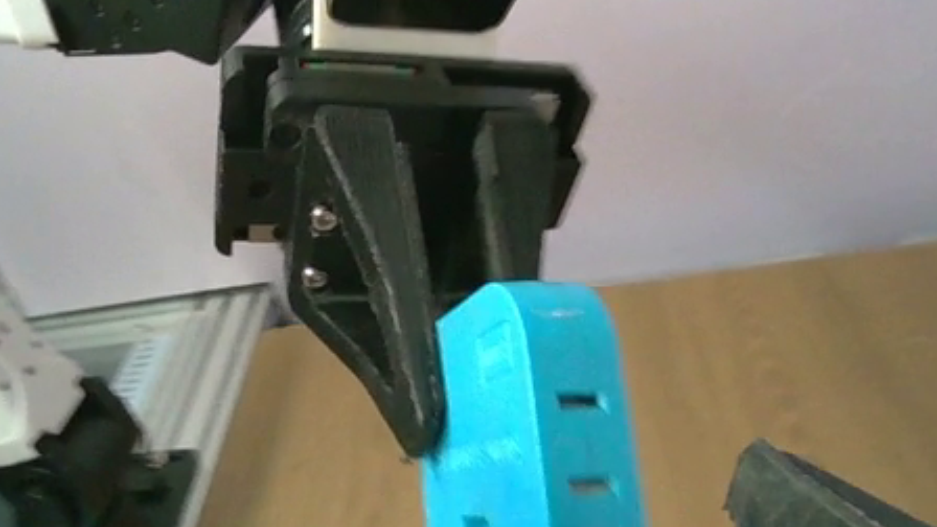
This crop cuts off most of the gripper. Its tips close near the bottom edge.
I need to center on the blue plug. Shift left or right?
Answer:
Confirmed: right.
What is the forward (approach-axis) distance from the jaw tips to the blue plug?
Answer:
Looks like 0.025 meters.
